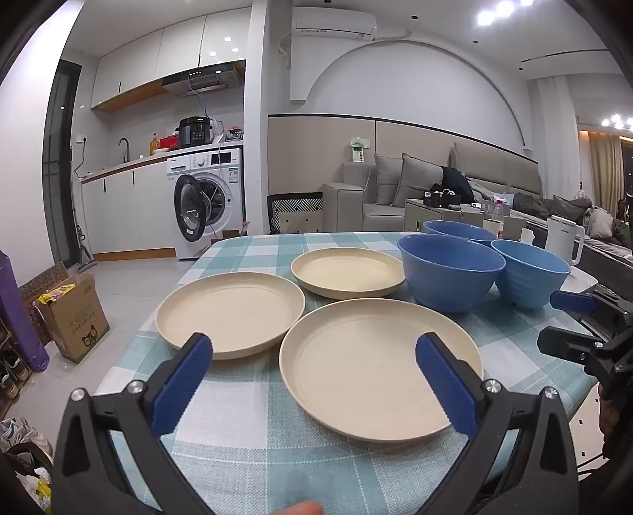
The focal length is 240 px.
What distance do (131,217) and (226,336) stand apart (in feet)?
7.108

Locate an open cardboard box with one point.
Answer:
(73, 317)

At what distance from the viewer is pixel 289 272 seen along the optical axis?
45.3cm

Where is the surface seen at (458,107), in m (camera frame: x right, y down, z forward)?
(1.656, -1.785, 2.003)

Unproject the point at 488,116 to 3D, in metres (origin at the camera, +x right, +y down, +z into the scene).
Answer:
(2.176, -1.836, 2.026)

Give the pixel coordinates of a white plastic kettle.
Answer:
(563, 239)

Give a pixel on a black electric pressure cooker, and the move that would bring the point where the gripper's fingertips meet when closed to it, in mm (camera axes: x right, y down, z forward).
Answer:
(194, 132), offset (-942, -1059, 1405)

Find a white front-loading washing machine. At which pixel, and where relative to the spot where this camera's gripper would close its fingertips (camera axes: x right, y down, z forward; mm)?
(208, 197), offset (-720, -477, 1363)

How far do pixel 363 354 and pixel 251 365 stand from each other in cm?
11.5

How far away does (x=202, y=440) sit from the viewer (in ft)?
0.449

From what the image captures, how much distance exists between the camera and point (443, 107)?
78.93 inches

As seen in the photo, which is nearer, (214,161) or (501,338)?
(501,338)

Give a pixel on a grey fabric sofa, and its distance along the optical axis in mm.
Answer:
(390, 190), 1973 mm

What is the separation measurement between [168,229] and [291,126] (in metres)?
1.458

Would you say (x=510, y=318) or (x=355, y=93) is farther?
(x=355, y=93)

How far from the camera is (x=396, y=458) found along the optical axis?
127 mm

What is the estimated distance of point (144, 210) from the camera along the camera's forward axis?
1698 mm

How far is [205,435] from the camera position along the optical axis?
14.2cm

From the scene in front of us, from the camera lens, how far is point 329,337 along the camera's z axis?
0.261m

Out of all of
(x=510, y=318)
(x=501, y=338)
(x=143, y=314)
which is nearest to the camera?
(x=501, y=338)

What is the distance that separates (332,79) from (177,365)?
2.603m

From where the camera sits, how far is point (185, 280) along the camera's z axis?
414 mm
